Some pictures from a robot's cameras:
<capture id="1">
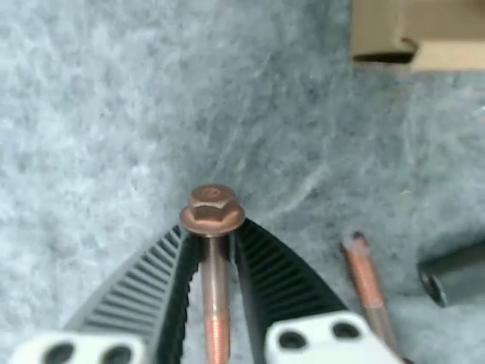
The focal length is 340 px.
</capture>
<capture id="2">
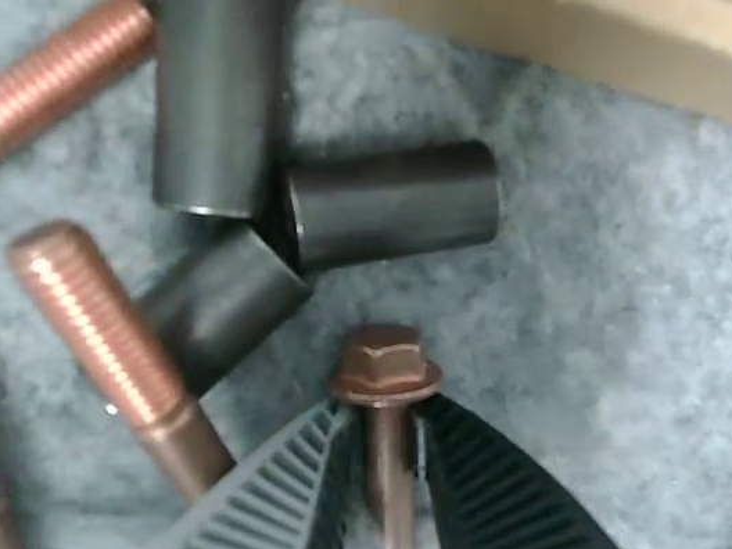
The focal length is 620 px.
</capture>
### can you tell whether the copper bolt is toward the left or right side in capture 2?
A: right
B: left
B

